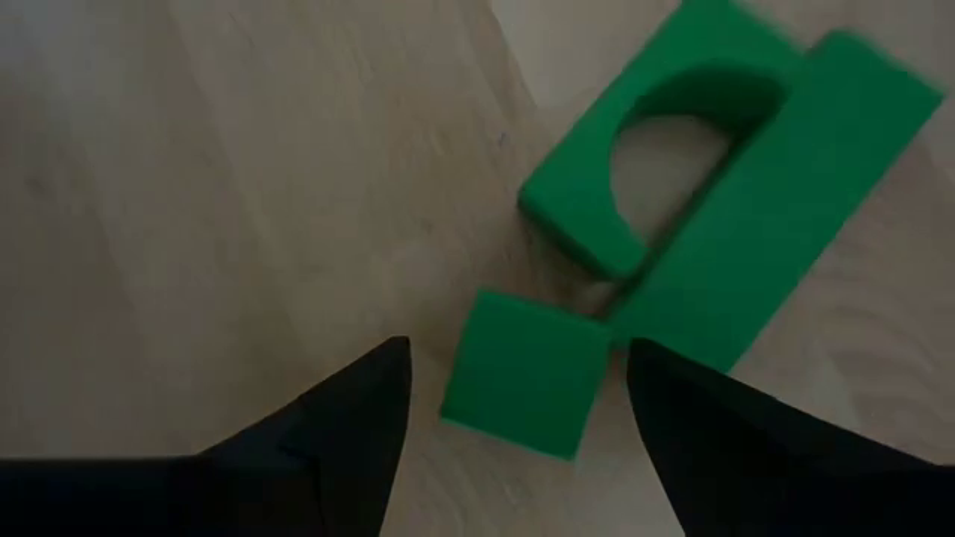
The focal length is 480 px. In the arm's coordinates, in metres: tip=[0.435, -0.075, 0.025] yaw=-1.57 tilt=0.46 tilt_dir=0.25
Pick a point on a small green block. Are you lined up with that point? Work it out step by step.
Small green block: pixel (521, 372)
Spot straight below the gripper: (525, 357)
Offset right in the image ≈ 0.000 m
Offset up in the image ≈ -0.002 m
Image right, in the arm's axes = (cos(yaw), sin(yaw)) = (cos(-1.57), sin(-1.57)) = (0.001, -1.000)
Image up, in the arm's axes = (-sin(yaw), cos(yaw)) = (1.000, 0.001)
Move = offset right × image right + offset up × image up = 0.000 × (0.001, -1.000) + (-0.002) × (1.000, 0.001) = (-0.002, 0.000) m
Target = tip + move = (0.435, -0.075) + (-0.002, 0.000) = (0.433, -0.075) m
Distance to move = √((-0.002)² + 0.000²) = 0.002 m
Lined up (within 0.02 m)? 0.002 < 0.02, so yes
